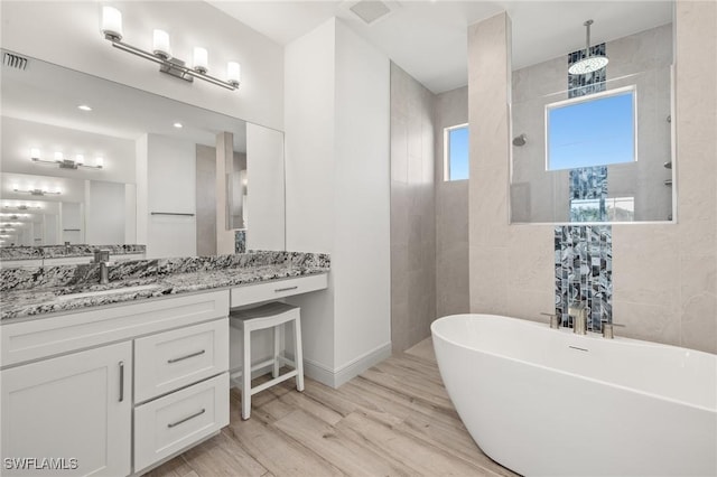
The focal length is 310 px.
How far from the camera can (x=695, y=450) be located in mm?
1059

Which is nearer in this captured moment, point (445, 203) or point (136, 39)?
point (136, 39)

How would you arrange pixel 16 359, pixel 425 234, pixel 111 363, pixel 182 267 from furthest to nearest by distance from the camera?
pixel 425 234 → pixel 182 267 → pixel 111 363 → pixel 16 359

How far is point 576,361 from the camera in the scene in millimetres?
1804

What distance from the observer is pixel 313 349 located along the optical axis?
96.0 inches

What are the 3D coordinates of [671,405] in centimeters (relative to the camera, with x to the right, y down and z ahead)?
(107, 57, 107)

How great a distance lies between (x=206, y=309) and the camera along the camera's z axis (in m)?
1.64

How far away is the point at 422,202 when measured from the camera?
3.33 meters

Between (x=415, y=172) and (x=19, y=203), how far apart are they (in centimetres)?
284

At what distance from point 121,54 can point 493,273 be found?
2.73 m

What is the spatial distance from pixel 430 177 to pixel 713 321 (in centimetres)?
239

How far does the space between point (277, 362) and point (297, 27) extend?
253cm

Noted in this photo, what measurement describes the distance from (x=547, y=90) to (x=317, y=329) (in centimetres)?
294

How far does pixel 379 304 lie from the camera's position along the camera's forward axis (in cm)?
273

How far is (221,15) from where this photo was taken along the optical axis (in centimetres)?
221

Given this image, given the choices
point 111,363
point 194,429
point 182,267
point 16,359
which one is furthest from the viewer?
point 182,267

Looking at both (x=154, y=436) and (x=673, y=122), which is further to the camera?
(x=673, y=122)

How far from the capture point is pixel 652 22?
2320 millimetres

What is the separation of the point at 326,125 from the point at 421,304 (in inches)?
79.9

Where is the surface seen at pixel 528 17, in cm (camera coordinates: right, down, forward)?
(124, -162, 229)

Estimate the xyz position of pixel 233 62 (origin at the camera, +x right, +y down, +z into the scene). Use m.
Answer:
(-0.90, -1.27, 2.25)

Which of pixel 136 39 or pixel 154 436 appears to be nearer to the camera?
pixel 154 436

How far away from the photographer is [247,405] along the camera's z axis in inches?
74.4
